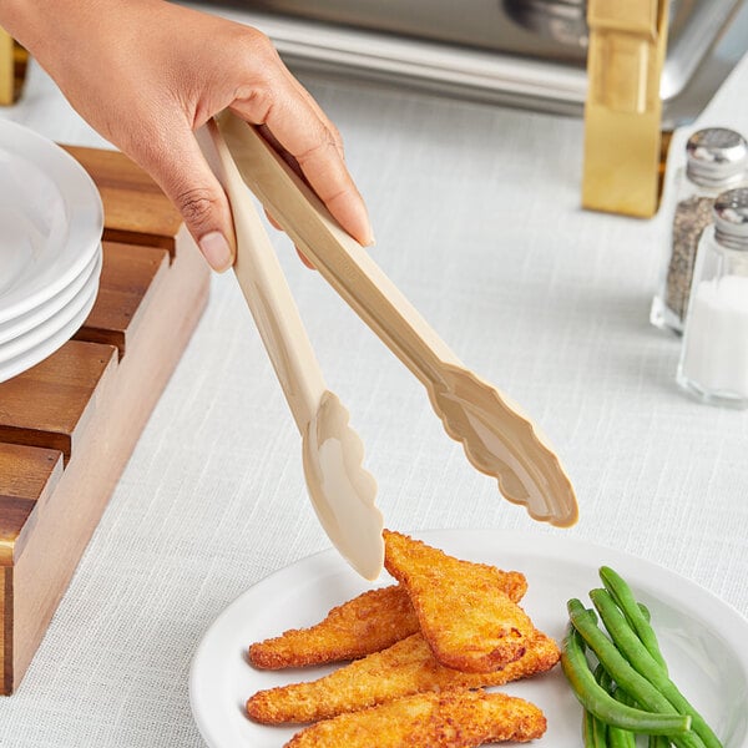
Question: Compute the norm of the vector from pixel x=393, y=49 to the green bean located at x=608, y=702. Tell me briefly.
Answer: Just about 24.1 in.

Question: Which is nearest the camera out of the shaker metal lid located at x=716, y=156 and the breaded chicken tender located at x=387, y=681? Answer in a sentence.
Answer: I'd say the breaded chicken tender.

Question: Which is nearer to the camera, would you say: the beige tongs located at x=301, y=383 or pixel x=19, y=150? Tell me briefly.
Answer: The beige tongs located at x=301, y=383, I think.

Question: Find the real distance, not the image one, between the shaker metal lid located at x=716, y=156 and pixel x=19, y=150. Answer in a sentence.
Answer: It's about 15.2 in.

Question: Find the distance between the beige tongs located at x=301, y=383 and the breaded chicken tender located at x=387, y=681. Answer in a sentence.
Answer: I get 5.3 in.

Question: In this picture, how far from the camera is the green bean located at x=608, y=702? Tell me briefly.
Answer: 38.8 in, roughly.

